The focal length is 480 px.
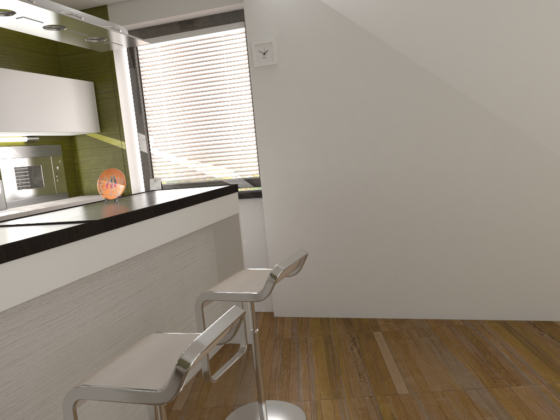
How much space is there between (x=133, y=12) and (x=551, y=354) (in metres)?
3.93

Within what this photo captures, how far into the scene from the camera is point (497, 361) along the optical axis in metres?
2.83

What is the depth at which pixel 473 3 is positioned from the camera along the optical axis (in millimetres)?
3180

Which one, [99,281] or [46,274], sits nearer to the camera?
[46,274]

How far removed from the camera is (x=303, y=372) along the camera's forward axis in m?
2.92

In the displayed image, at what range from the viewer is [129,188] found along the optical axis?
4273mm

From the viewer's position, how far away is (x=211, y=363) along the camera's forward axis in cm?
317

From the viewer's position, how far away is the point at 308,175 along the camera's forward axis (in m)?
3.68

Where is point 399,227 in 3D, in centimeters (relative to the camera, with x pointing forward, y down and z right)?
(354, 13, 87)

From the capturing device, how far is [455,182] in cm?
338

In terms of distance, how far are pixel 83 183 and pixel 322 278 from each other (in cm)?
235

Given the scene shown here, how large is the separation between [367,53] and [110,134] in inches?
90.8

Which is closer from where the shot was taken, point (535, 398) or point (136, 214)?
point (136, 214)

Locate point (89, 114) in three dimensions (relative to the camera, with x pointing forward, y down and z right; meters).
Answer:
(4.14, -0.81, -1.62)

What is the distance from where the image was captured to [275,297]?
154 inches

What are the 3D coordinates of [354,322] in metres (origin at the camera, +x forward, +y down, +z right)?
(3.65, 0.85, 0.56)

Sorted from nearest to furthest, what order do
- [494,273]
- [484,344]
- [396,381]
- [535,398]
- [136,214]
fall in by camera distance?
[136,214] < [535,398] < [396,381] < [484,344] < [494,273]

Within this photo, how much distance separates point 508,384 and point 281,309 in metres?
1.80

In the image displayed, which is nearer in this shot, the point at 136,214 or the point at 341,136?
the point at 136,214

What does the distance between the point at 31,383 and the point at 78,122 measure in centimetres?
268

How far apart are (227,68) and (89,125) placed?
10247mm

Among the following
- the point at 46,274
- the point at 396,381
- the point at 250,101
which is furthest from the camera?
the point at 250,101

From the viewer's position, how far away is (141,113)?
431 cm
